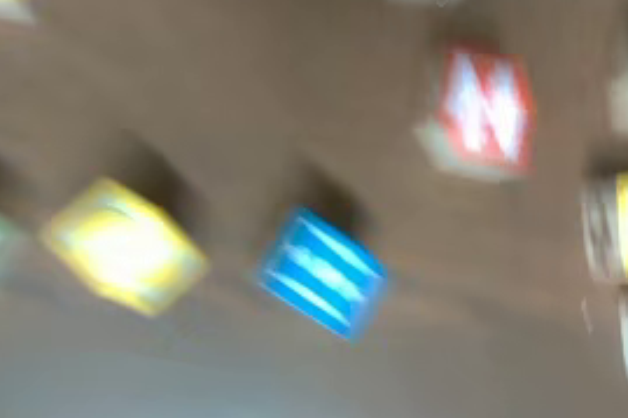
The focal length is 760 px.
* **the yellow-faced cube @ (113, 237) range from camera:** 0.260 m.
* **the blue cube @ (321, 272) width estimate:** 0.042 m.
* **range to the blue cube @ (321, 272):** 0.274 m.
